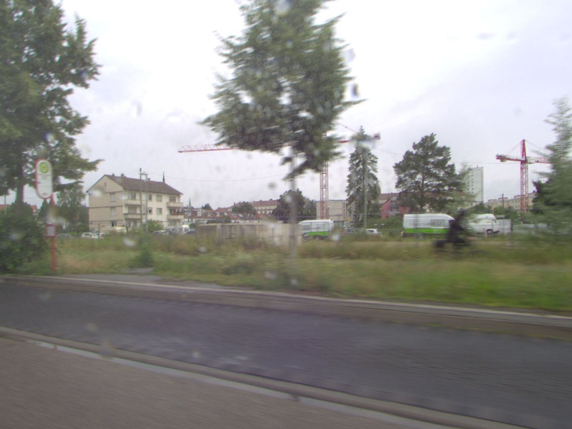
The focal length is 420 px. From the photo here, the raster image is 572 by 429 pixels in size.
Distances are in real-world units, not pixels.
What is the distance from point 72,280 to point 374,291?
7.93 metres

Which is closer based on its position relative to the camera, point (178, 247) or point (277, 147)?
point (277, 147)

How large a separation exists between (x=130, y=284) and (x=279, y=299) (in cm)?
431

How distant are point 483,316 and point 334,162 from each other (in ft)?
17.1

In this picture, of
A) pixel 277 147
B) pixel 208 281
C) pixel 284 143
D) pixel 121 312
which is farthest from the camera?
pixel 208 281

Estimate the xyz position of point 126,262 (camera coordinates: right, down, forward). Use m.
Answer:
(-5.92, 1.70, 14.92)

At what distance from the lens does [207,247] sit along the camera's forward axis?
22074mm

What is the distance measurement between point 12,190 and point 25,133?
344 centimetres

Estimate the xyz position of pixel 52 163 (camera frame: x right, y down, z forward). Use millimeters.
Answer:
(-8068, -1703, 13835)

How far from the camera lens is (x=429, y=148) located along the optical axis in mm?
74886

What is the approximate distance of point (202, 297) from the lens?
8213 millimetres

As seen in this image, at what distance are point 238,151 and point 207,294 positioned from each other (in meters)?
3.40

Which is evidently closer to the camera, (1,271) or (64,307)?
(64,307)

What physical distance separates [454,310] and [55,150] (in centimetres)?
1314

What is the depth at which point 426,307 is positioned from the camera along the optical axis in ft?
23.3

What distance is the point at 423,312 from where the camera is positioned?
653cm

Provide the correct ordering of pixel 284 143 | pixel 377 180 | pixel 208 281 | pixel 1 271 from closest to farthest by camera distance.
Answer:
1. pixel 284 143
2. pixel 208 281
3. pixel 1 271
4. pixel 377 180

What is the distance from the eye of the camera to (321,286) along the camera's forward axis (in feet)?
29.1

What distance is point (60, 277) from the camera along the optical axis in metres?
11.6

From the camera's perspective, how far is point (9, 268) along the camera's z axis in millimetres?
12796

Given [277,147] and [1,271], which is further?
[1,271]

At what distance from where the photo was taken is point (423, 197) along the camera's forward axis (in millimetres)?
74035

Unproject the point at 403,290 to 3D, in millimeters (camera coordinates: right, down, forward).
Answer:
(2326, 1460, 8438)
